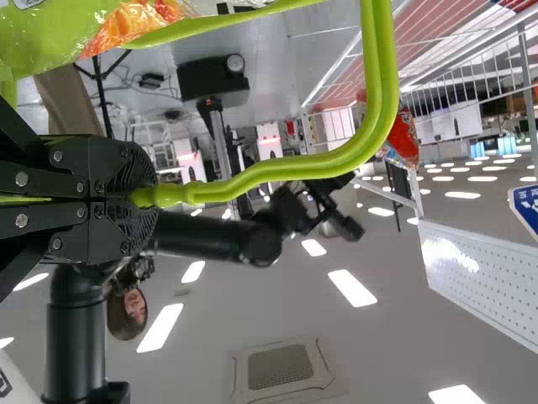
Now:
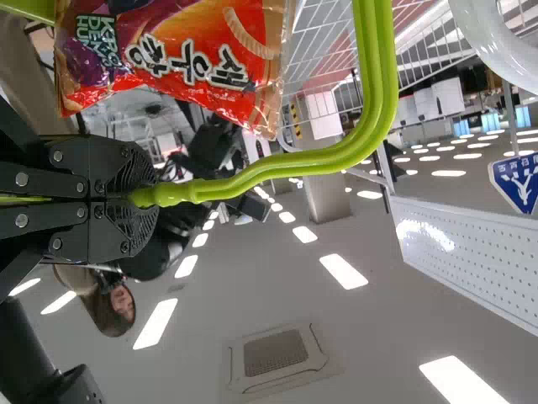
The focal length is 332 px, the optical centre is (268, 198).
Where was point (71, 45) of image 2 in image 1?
moved
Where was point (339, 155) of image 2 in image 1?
moved
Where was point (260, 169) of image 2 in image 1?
moved
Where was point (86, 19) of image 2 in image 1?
moved
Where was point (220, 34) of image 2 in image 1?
moved
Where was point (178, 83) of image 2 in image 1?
moved
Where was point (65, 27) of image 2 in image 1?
moved
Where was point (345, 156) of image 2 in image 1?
moved
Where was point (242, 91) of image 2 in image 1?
moved
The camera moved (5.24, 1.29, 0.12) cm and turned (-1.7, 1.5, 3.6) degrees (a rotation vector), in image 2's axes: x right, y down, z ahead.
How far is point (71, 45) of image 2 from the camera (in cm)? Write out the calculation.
In image 1: it moved, so can't triangulate
Depth by eye ≈ 24.0 cm
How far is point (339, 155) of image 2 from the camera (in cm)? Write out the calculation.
In image 1: it moved, so can't triangulate
Depth by eye ≈ 14.3 cm
